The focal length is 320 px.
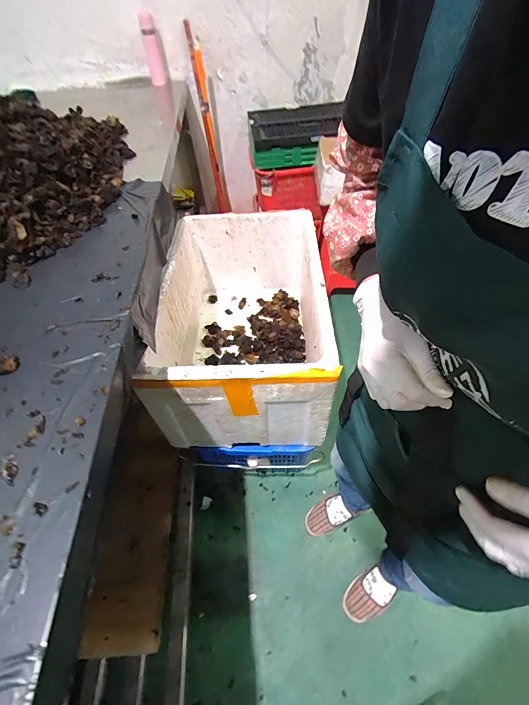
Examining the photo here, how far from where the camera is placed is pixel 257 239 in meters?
1.098

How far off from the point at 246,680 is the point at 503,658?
71.0 centimetres

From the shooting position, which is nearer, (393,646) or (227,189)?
(393,646)

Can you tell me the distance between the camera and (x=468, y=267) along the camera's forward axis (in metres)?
0.185

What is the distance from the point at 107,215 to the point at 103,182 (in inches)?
6.00

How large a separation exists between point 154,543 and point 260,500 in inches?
14.07

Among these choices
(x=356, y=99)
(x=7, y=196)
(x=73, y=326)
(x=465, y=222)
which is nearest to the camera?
(x=465, y=222)

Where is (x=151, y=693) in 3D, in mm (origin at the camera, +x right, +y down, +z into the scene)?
(-265, 797, 744)

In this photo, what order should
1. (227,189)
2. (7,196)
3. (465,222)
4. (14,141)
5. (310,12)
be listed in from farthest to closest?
(227,189) → (310,12) → (14,141) → (7,196) → (465,222)

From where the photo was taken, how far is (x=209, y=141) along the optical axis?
5.485ft

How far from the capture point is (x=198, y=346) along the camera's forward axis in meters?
1.101

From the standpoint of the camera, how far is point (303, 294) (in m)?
1.228

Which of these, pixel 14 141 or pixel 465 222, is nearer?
pixel 465 222

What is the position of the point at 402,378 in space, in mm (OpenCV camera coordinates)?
(135, 26, 312)

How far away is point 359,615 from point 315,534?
0.222 meters

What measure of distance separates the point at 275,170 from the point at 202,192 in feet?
2.004

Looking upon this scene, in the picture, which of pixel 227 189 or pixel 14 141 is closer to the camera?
pixel 14 141

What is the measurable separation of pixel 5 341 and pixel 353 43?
77.73 inches

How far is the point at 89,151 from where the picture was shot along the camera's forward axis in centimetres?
90.4

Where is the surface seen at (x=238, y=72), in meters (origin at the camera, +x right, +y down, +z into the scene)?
(-0.123, -1.332, 1.514)

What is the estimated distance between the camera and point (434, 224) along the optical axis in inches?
7.84

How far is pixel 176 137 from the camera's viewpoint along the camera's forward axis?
115.5cm

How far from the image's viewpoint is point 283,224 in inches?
40.50
